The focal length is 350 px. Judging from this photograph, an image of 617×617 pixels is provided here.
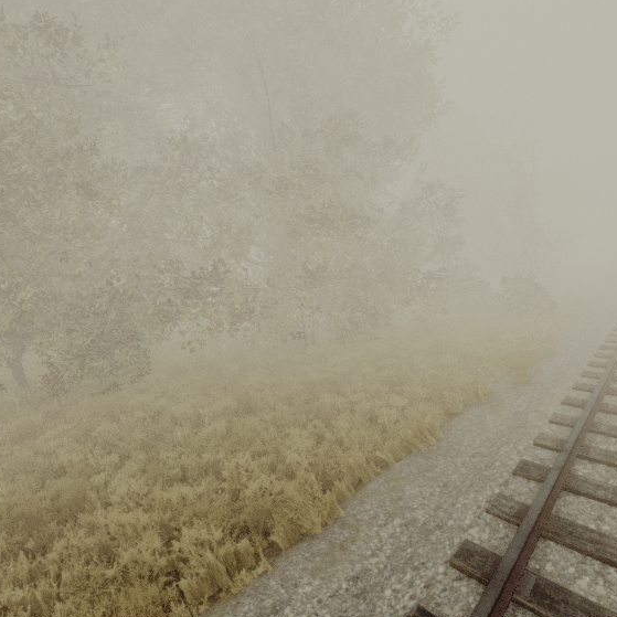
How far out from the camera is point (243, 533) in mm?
5090

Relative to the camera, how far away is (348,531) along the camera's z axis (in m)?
4.25

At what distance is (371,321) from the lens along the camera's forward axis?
623 inches

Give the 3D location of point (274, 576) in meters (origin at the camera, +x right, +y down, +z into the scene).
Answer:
(-0.36, 2.86, 3.72)

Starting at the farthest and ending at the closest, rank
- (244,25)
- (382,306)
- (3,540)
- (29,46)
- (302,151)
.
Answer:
(382,306) > (244,25) > (302,151) > (29,46) > (3,540)

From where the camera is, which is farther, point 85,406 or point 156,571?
point 85,406

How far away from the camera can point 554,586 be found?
3151 millimetres

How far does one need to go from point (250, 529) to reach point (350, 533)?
4.60ft

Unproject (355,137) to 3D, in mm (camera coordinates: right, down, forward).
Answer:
(1637, -5887, 12288)

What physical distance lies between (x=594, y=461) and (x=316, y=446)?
182 inches

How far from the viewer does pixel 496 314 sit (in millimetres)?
18432

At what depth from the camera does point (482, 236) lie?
34.2m

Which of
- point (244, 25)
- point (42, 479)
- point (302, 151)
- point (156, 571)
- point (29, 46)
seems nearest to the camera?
point (156, 571)

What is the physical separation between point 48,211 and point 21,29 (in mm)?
3951

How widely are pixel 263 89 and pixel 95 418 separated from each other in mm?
15140

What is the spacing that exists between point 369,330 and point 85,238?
11.1 meters

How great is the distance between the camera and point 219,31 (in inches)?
529

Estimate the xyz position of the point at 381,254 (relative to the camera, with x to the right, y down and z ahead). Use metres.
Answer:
(3.28, -2.42, 15.99)

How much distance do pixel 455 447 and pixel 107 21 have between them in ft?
51.5

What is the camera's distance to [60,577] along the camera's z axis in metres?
4.23

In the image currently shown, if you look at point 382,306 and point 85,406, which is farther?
point 382,306

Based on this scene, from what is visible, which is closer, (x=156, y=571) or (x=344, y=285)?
(x=156, y=571)
